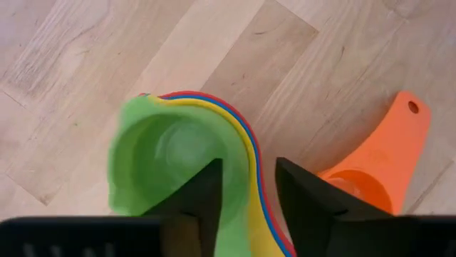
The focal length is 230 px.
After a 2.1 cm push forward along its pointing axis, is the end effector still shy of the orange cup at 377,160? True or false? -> True.
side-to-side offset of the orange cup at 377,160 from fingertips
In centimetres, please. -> Right by 8.7 cm.
